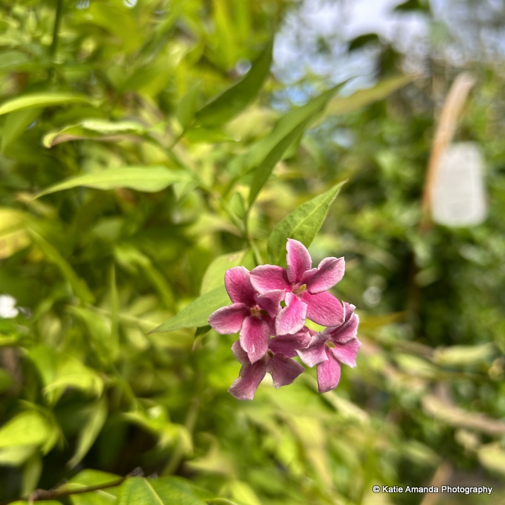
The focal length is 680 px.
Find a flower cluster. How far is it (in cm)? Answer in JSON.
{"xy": [285, 322], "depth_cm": 15.5}
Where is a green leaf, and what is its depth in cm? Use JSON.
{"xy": [124, 179], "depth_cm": 20.7}
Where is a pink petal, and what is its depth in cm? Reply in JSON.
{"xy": [254, 338], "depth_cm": 15.9}
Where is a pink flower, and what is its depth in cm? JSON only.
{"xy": [302, 288], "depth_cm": 16.6}
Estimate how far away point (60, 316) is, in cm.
27.9
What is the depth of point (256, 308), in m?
0.162
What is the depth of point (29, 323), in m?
0.248
